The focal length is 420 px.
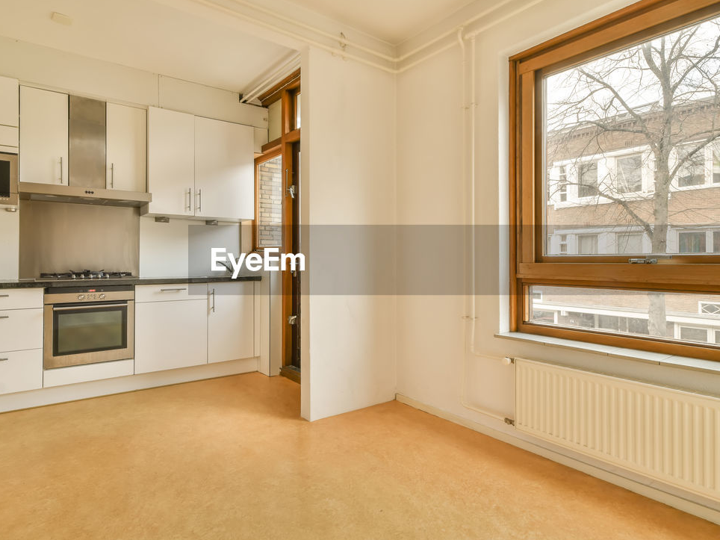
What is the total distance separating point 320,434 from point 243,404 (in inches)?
33.2

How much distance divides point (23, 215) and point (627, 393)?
4412mm

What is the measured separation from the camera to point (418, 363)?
330cm

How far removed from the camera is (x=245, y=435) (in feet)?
8.95

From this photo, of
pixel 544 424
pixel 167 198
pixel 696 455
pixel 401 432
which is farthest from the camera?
pixel 167 198

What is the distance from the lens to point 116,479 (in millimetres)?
2130

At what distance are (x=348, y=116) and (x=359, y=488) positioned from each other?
2.47 meters

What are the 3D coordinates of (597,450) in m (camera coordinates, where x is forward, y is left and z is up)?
(2.20, -1.17, -0.89)

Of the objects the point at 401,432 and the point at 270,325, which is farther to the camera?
the point at 270,325

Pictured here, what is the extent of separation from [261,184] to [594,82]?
10.4ft

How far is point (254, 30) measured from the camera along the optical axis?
270cm

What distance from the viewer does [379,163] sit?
334cm

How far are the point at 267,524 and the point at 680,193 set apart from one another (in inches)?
96.9

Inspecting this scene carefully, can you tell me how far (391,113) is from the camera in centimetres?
342

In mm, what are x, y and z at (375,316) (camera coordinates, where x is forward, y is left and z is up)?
(3357, -107, -365)

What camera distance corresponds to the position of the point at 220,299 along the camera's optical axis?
3.97m

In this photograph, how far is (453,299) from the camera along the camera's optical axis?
303 centimetres

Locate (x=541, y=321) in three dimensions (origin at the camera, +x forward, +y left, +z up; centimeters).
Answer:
(268, -111, -31)

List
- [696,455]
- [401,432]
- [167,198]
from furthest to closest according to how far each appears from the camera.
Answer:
1. [167,198]
2. [401,432]
3. [696,455]

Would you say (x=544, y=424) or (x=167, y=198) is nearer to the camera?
(x=544, y=424)

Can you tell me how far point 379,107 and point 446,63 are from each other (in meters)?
0.59

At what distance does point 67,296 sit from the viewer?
3.14 meters
